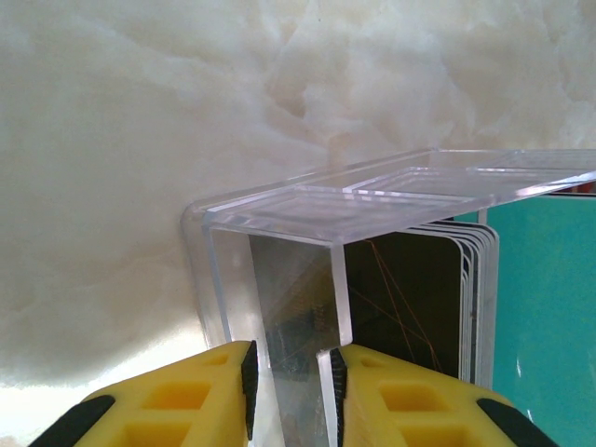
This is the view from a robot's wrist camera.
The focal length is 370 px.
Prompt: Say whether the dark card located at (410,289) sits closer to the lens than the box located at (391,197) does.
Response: yes

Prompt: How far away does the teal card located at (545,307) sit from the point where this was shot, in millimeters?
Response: 89 mm

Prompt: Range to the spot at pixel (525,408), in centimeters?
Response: 9.7 cm

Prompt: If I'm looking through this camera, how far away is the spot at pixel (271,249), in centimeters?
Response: 9.7 cm

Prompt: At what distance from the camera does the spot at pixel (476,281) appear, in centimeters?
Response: 6.8 cm

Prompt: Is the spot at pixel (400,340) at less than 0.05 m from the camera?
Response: no

